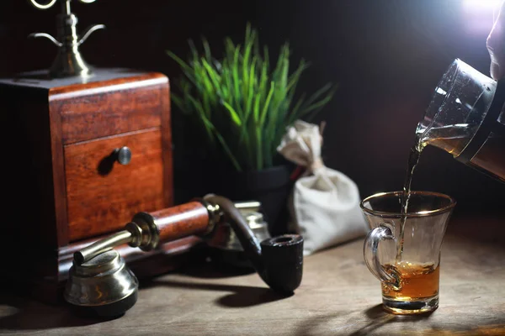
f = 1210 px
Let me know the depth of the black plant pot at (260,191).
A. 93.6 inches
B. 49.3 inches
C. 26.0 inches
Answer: B.
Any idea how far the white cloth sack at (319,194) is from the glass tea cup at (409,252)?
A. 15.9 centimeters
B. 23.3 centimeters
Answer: B.
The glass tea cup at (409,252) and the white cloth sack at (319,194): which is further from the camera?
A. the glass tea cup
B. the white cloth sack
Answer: B.
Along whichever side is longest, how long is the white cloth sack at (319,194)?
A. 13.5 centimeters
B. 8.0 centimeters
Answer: A.
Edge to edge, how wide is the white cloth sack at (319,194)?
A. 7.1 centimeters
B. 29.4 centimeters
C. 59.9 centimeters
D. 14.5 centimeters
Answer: A.
